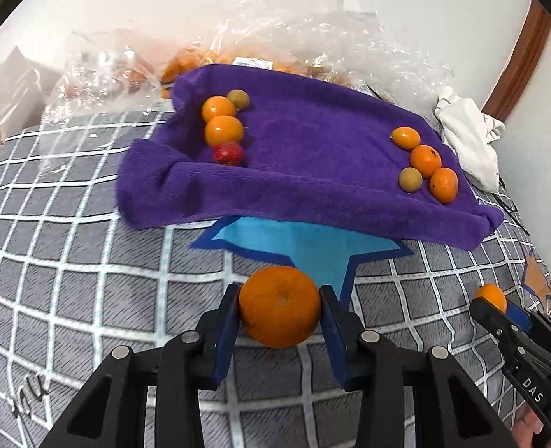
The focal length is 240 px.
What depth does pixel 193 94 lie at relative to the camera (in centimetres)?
19.8

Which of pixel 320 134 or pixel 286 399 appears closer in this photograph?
pixel 286 399

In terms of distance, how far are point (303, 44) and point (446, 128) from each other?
0.957 feet

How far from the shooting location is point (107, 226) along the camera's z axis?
14.0 centimetres

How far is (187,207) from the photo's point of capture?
0.493ft

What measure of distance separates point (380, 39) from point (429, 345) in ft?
1.51

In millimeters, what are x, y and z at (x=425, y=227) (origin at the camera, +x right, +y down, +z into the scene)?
(134, 2, 184)

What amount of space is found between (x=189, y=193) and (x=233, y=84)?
18.9cm

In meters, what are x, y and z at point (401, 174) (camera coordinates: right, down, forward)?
(0.131, -0.052, 0.222)

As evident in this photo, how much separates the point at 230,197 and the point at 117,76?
236mm

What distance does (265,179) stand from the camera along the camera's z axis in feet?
0.49

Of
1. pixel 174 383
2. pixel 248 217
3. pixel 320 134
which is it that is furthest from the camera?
pixel 320 134

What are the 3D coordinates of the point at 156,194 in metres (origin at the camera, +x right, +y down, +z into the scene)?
(-0.073, -0.018, 0.133)

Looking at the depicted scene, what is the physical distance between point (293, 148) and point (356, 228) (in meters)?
0.10

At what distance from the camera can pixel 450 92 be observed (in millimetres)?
392

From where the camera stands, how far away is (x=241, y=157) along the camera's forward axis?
7.30 inches

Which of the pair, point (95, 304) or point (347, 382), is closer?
point (347, 382)

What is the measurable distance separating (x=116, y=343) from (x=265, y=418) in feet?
0.31

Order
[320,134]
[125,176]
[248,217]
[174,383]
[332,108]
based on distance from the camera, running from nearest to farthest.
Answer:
1. [174,383]
2. [125,176]
3. [248,217]
4. [320,134]
5. [332,108]

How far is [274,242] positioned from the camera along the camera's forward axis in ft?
0.54

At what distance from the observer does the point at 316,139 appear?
24.1 centimetres

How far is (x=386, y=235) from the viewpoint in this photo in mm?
186

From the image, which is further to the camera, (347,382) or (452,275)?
(452,275)
